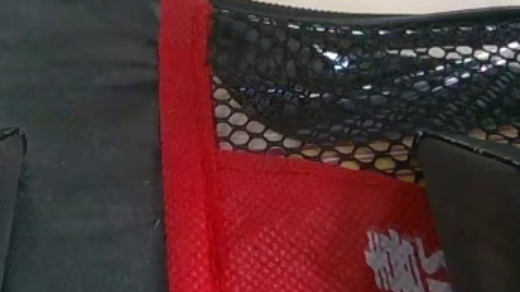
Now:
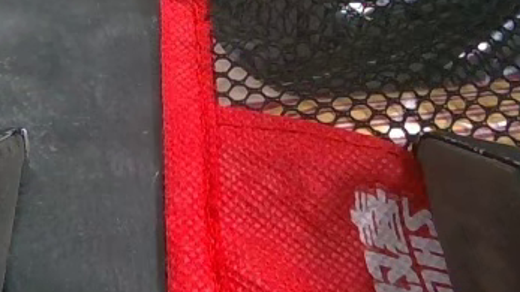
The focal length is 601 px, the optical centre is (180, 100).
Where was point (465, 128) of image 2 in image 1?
hidden
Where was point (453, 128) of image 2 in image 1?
hidden
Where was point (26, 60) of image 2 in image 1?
[25, 107]
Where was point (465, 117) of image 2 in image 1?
hidden
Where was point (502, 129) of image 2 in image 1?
out of view
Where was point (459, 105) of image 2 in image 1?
hidden
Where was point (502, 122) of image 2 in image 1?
out of view
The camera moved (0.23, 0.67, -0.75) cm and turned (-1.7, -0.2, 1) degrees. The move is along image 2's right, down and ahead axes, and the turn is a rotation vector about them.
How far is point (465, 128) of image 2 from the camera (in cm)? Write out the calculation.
In image 1: hidden, so can't triangulate
Depth by eye ≈ 11.6 cm
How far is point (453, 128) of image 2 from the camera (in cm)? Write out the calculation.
In image 1: hidden, so can't triangulate
Depth by eye ≈ 11.6 cm
